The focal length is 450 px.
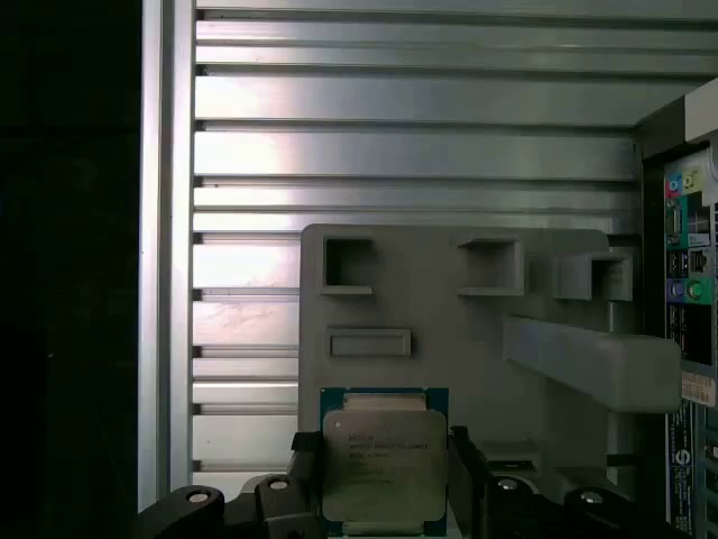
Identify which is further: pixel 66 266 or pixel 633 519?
pixel 66 266

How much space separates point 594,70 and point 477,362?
22.6 centimetres

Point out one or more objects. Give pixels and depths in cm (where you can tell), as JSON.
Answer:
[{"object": "cpu", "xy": [383, 466], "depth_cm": 14.0}, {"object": "grey fixture plate", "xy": [450, 326]}]

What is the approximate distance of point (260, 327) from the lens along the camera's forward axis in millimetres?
294

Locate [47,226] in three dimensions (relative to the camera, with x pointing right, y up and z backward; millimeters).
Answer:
(-742, 115, -1058)

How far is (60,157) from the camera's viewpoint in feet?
3.489

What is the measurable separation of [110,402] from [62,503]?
26.8 cm

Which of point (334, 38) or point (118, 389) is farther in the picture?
point (118, 389)

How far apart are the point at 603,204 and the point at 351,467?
0.260 meters

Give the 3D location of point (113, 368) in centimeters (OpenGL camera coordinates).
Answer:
(-58.1, -22.6, -105.7)

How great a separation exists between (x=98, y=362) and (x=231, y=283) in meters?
0.957

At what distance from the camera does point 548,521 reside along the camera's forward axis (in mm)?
95

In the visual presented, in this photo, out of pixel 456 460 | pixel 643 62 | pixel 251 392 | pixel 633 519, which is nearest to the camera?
pixel 633 519

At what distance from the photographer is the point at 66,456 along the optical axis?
1054mm

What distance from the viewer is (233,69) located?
0.999ft

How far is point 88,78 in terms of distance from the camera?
3.484 ft

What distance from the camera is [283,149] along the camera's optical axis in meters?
0.299

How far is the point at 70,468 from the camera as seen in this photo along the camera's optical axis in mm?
1054
